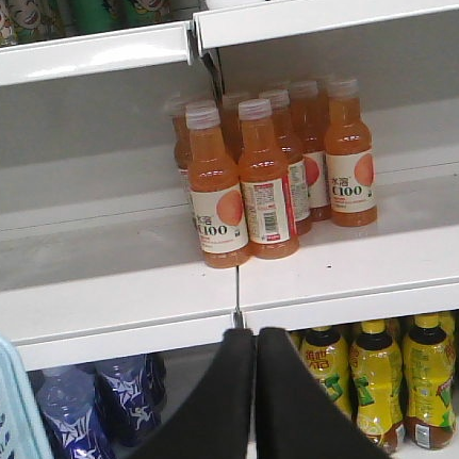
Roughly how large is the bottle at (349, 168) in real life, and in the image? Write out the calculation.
Real size: about 19.5 cm
Edges: (342, 80), (355, 225)
Size in pixels = sqrt((355 - 342)^2 + (225 - 80)^2) = 146 px
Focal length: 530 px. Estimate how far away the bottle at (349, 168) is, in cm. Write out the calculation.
Distance from the camera = focal length * real size / size in pixels = 530 * 19.5 / 146 = 70.8 cm
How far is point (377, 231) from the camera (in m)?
0.707
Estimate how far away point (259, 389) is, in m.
0.096
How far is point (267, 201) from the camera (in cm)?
64.5
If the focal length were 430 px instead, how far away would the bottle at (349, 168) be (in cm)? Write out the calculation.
Distance from the camera = focal length * real size / size in pixels = 430 * 19.5 / 146 = 57.4 cm
